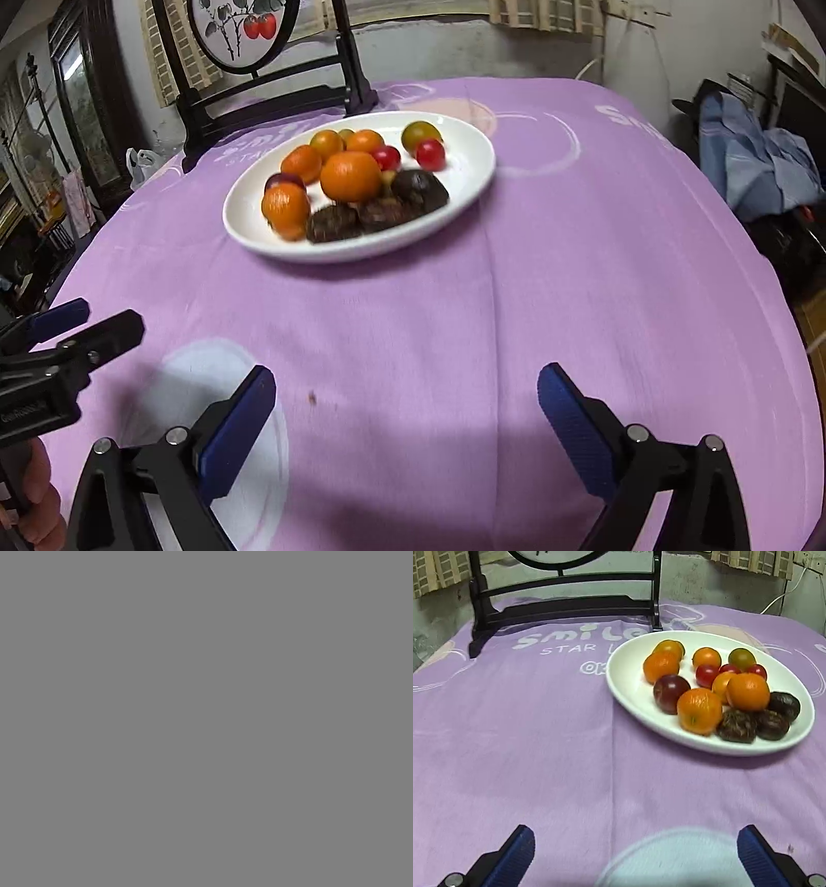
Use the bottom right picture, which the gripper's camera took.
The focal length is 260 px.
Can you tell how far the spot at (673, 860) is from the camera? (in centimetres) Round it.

Maybe 16 centimetres.

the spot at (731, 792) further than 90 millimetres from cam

Yes

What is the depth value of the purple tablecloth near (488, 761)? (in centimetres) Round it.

Around 23 centimetres.

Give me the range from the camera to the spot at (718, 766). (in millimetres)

About 224 millimetres.

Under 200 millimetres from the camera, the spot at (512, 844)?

Yes

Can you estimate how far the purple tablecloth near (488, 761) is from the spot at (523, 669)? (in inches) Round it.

7 inches

